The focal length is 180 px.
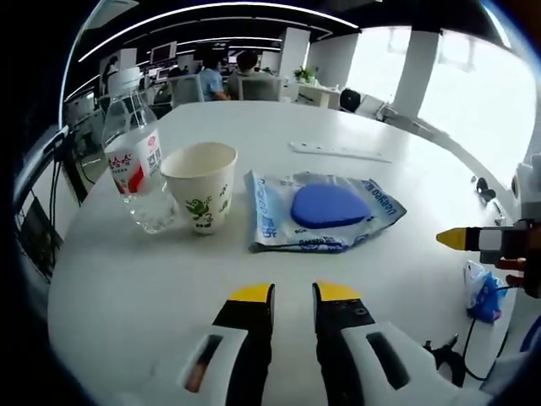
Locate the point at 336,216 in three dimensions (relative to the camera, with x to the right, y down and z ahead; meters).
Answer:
(0.061, 0.010, 0.215)

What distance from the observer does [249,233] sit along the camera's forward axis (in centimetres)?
19.4

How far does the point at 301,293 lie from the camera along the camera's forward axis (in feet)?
0.501

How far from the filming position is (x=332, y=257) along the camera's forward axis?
187mm

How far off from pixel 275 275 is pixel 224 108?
2.245 feet

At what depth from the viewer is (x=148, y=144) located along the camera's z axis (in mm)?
115

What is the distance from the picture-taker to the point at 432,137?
1.694 meters

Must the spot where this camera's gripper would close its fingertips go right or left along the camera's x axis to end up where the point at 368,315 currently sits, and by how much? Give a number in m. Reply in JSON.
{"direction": "right", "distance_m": 0.042}

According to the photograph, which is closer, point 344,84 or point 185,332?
point 185,332

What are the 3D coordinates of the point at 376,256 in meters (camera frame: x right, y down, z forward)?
(0.109, 0.059, 0.194)

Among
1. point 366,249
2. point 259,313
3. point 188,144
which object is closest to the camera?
point 259,313

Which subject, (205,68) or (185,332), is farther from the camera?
(205,68)

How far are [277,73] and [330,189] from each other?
5.698 metres

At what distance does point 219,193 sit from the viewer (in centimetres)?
15.1

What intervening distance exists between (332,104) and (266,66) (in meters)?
2.861

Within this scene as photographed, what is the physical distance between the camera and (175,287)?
133mm

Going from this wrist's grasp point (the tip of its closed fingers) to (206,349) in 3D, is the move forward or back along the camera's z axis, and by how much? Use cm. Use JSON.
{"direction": "back", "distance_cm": 7.7}

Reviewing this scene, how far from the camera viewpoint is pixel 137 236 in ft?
0.521

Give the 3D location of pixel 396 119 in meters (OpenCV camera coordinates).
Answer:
(1.658, -1.351, 2.111)

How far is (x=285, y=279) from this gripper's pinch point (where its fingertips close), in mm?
41

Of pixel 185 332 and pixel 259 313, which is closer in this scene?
pixel 259 313

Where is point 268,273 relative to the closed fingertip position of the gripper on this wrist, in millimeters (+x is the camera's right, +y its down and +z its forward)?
(-15, 12, 39)

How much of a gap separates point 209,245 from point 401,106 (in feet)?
10.912

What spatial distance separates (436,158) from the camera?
69.4 cm

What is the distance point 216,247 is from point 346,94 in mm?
2541

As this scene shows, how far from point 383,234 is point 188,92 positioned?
1894 millimetres

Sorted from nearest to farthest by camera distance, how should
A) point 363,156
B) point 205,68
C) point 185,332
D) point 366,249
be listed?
point 185,332 → point 366,249 → point 363,156 → point 205,68
